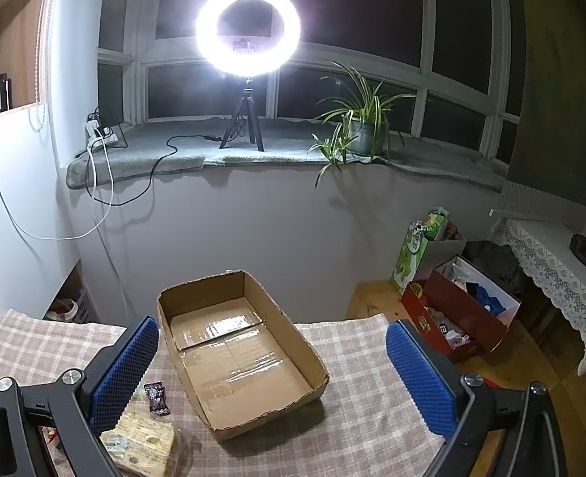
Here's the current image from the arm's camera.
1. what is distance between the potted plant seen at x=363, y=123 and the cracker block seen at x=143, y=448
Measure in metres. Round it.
Approximately 0.78 m.
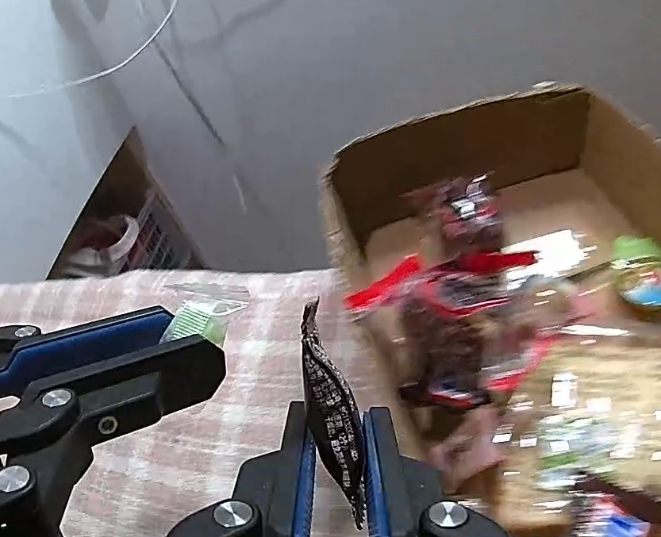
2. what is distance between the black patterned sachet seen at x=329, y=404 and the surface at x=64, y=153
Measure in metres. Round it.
Approximately 0.59 m.
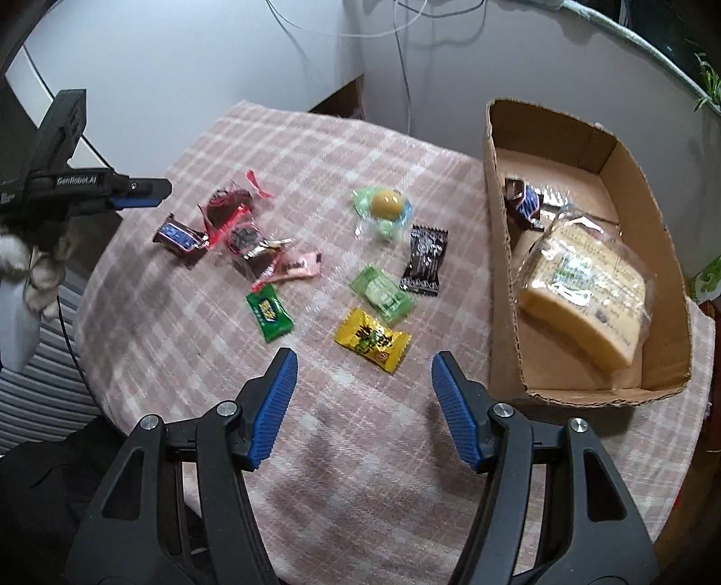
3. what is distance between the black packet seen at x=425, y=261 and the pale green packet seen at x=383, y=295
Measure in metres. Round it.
Approximately 0.04 m.
